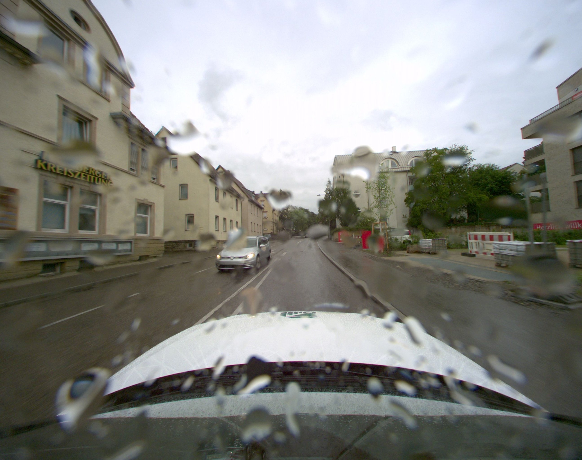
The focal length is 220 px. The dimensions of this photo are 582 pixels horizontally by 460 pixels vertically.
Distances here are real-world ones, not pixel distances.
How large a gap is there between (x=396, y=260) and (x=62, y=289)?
39.4 feet

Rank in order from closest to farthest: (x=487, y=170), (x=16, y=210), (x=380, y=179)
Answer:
(x=16, y=210) → (x=380, y=179) → (x=487, y=170)

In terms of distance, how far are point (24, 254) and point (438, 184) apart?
116ft

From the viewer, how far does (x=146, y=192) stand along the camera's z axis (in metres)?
13.3

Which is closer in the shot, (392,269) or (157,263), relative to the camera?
(392,269)

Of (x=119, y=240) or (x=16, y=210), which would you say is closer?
(x=16, y=210)

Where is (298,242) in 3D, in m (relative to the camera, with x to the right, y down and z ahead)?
(0.58, 2.19, 36.07)

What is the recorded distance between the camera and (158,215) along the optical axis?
14.2 meters

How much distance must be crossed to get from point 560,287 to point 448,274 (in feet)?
7.44

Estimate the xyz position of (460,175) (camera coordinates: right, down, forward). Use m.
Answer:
(21.87, -6.90, 28.77)

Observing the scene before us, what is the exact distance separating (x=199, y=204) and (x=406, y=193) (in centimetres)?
2813

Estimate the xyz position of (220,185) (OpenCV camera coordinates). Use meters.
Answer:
(-8.25, -4.71, 24.10)

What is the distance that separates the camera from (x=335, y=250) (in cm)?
1652

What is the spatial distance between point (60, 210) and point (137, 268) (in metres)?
3.73

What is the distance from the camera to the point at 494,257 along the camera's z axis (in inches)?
290

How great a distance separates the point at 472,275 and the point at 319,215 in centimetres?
4164

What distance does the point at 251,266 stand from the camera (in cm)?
920

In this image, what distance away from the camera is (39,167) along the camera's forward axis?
26.0ft

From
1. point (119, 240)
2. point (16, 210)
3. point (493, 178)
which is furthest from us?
point (493, 178)

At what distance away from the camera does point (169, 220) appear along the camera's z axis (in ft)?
70.9

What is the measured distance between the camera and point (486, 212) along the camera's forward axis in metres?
35.2

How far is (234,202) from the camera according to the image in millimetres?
28882

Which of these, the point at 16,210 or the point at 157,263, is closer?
the point at 16,210
